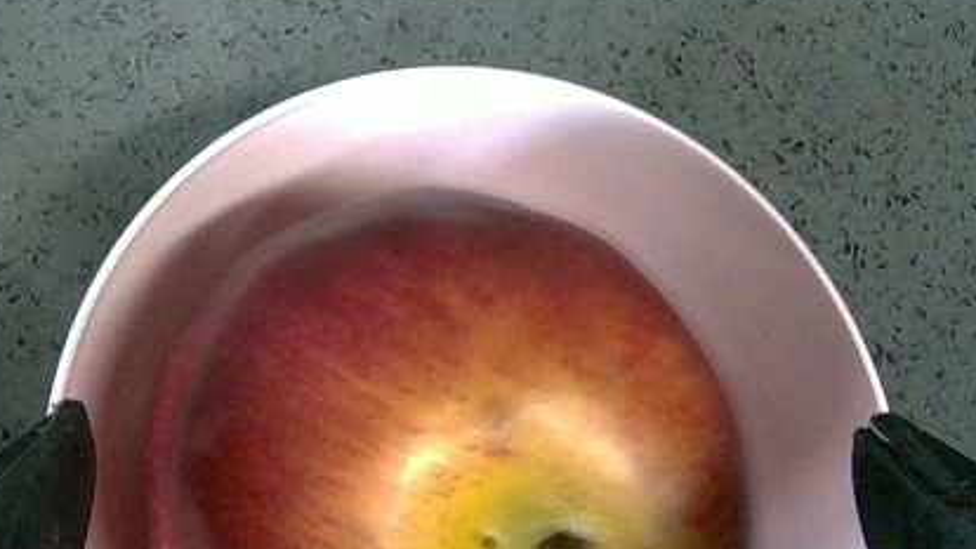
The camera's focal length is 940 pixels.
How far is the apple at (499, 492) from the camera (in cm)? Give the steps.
Physical span ≈ 6.9 cm
Edge pixels: (149, 492), (741, 492)
Apparent span = 741 - 149 = 592 px
Depth = focal length × physical span / apparent span = 940 × 6.9 / 592 = 11.0 cm
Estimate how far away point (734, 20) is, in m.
0.207
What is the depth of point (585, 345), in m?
0.116
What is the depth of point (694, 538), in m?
0.106
